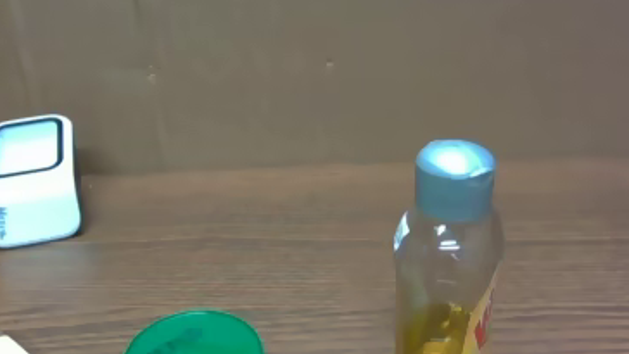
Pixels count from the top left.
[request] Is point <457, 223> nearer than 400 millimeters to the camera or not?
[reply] Yep.
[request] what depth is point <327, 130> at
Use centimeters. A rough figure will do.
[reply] Roughly 62 centimeters.
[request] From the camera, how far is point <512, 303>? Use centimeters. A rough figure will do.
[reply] Roughly 41 centimeters.
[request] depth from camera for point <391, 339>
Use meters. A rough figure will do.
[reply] Roughly 0.38 meters.
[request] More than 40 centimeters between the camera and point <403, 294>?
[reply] Nope.
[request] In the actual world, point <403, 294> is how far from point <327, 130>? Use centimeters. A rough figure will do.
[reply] Roughly 37 centimeters.
